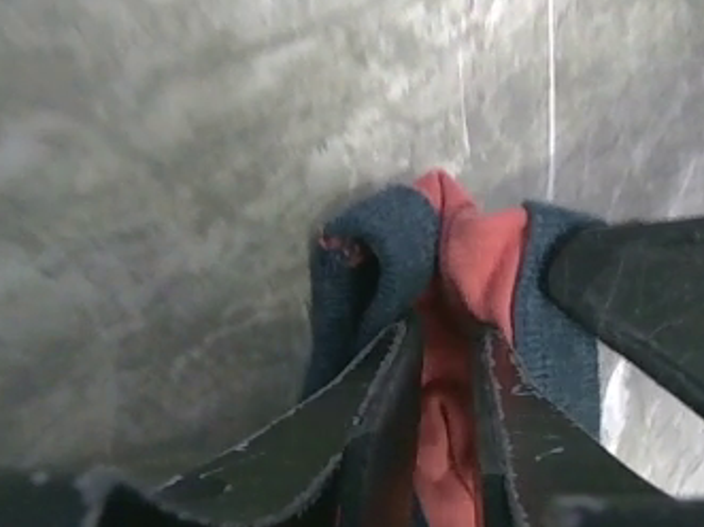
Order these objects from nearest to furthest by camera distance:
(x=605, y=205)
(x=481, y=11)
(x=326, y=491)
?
1. (x=326, y=491)
2. (x=481, y=11)
3. (x=605, y=205)

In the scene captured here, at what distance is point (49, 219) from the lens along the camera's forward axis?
11.9 cm

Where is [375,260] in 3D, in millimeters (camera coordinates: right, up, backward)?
(5, 1, -151)

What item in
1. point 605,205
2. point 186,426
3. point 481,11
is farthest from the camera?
point 605,205

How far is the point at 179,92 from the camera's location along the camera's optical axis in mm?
130

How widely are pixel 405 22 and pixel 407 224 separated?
0.133 feet

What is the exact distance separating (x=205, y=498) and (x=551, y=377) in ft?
0.330

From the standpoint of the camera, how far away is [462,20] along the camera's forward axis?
0.558 ft

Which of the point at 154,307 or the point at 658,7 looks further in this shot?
the point at 658,7

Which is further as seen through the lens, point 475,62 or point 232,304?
point 475,62

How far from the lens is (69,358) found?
122mm

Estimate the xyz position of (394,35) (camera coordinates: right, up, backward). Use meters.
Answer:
(0.008, 0.044, -0.158)

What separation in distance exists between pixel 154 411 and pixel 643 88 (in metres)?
0.159

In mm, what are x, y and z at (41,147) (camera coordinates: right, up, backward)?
(-41, 16, -117)

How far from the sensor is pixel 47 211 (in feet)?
0.388

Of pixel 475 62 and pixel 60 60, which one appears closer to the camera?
pixel 60 60

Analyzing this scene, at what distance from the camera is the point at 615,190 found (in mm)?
214

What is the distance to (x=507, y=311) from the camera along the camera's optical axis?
0.148 metres

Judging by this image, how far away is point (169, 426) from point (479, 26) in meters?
0.102

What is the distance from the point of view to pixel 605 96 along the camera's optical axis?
0.208m

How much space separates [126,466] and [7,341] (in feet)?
0.085

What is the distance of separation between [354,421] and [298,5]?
78mm

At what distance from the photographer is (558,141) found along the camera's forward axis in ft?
0.642
